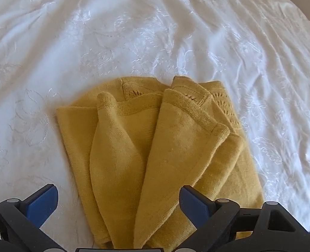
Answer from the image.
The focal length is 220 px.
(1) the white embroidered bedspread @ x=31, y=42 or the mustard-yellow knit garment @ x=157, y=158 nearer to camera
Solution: The mustard-yellow knit garment
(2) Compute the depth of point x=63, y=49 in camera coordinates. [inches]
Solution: 10.3 in
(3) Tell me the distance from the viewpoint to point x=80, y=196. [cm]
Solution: 19.3 cm
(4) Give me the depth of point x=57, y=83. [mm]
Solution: 237 mm
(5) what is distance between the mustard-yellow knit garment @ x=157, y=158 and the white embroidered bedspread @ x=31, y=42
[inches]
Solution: 8.9 in
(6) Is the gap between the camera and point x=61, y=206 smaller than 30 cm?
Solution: Yes
